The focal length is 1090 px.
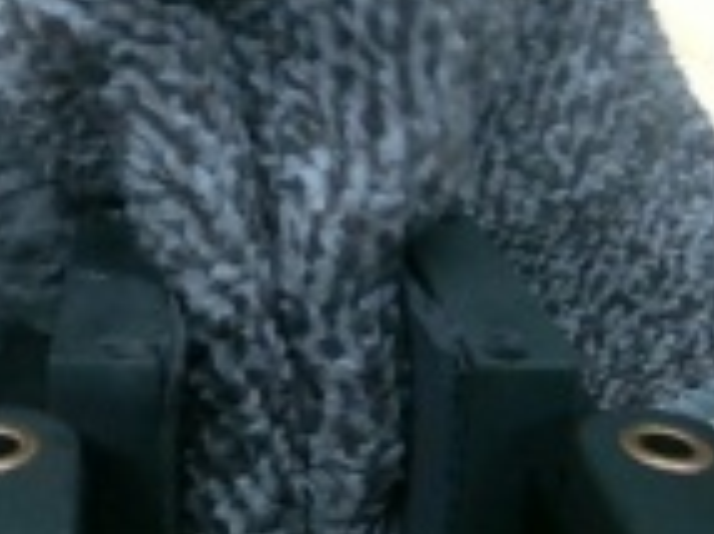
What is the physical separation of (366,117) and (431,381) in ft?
0.066

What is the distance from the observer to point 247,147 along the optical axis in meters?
0.081

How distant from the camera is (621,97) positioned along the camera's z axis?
0.348 feet

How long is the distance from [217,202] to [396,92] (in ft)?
0.052

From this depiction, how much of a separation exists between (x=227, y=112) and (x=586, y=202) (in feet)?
0.140

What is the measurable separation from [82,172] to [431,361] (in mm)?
31

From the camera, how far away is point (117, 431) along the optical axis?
73 millimetres

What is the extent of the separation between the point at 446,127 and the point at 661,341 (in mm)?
44

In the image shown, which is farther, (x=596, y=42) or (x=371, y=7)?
(x=596, y=42)

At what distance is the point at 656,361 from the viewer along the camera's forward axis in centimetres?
11.9

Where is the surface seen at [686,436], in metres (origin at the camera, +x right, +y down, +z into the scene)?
(0.021, 0.011, 0.077)

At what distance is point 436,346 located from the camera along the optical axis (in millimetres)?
81

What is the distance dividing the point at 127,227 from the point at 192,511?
2.3cm

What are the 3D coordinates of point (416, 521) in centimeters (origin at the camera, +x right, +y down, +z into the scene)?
(0.4, 1.9, 8.6)

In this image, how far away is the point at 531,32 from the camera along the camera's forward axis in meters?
0.100

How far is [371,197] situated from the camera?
0.084 m

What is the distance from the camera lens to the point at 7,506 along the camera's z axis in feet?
0.202

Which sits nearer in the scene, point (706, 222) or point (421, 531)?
point (421, 531)

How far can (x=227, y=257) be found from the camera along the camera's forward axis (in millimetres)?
81

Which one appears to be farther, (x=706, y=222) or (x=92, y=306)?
(x=706, y=222)

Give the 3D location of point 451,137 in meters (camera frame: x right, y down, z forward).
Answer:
(0.007, -0.010, 0.087)
